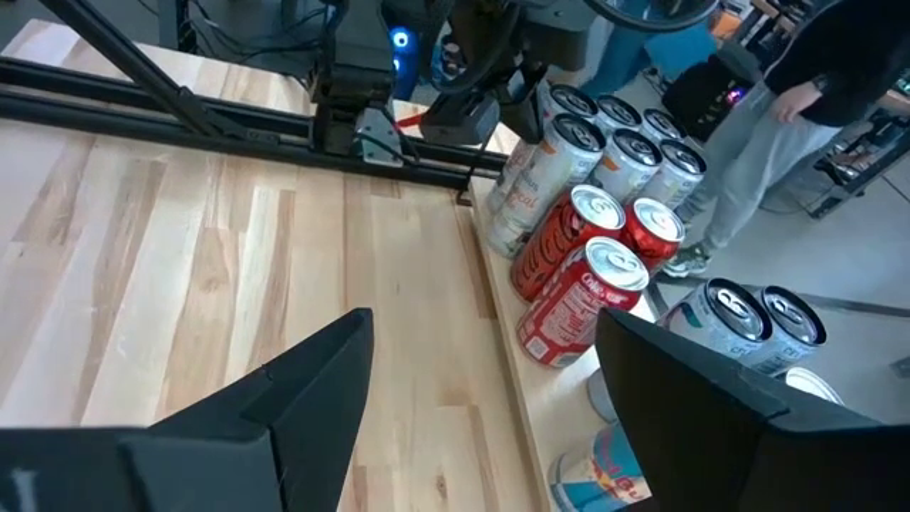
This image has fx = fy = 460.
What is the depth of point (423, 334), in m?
0.464
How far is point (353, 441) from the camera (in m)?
0.091
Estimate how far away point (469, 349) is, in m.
0.472
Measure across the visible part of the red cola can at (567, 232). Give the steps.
Real size ≈ 12.4 cm
Edges: (511, 274), (613, 199)
Apparent size = √((613 − 511)² + (274 − 199)²) = 127 px
